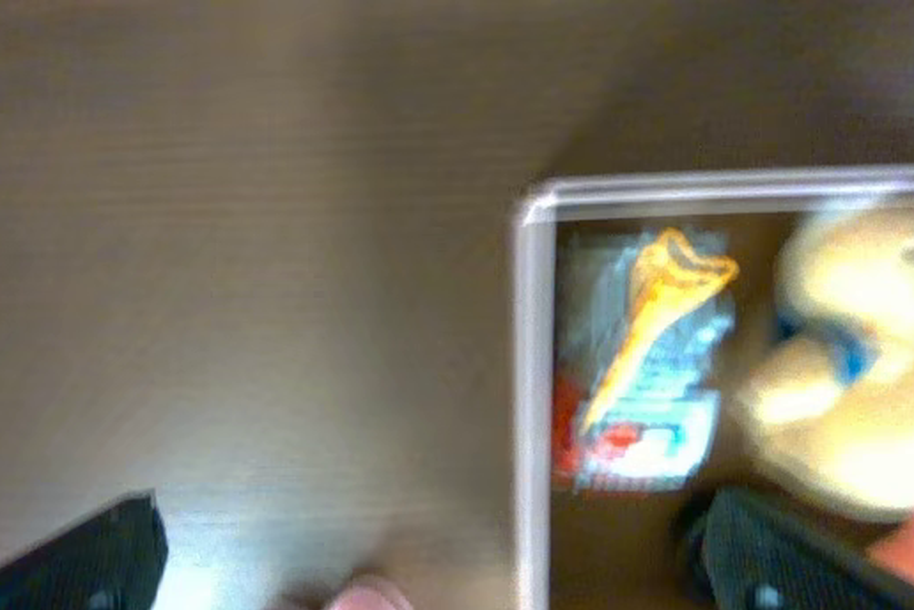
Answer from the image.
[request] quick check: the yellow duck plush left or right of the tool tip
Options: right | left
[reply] right
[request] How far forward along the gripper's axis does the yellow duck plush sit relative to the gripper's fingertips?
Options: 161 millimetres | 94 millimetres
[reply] 94 millimetres
